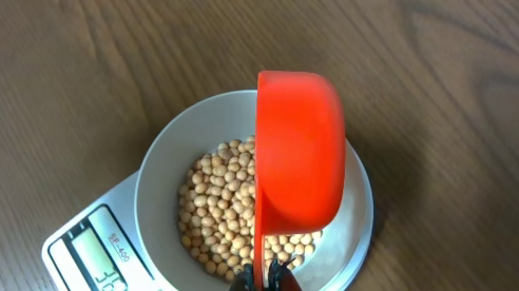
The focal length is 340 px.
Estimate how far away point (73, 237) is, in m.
0.24
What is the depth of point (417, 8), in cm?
30.2
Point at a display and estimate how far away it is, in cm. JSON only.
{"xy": [101, 269], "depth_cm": 23.5}
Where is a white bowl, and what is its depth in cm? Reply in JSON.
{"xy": [216, 121], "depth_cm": 20.7}
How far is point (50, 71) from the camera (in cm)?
30.0
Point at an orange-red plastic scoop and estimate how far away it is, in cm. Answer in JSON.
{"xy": [298, 116], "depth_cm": 10.3}
